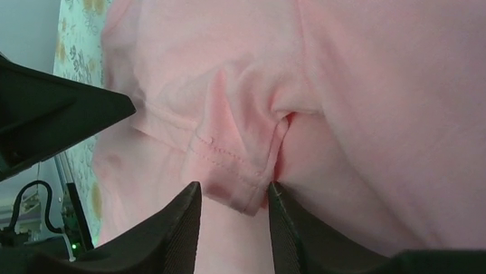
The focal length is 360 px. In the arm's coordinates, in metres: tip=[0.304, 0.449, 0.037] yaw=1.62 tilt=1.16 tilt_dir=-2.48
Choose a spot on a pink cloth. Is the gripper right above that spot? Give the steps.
Pink cloth: pixel (337, 60)
Where the gripper would land: (243, 188)
Offset right in the picture ~ 0.042 m
Offset up in the picture ~ 0.049 m
Picture right, in the arm's axes = (cos(yaw), sin(yaw)) = (cos(1.62), sin(1.62)) = (-0.049, 0.999)
Picture up, in the arm's axes = (-sin(yaw), cos(yaw)) = (-0.999, -0.049)
Move = offset right * picture right + offset up * picture up = 0.042 * (-0.049, 0.999) + 0.049 * (-0.999, -0.049) = (-0.051, 0.040) m
New position = tip + move = (0.304, 0.449) + (-0.051, 0.040) = (0.253, 0.489) m
Distance to move = sqrt((-0.051)**2 + 0.040**2) = 0.065 m
Lined up (within 0.02 m)? 0.065 >= 0.02, so no
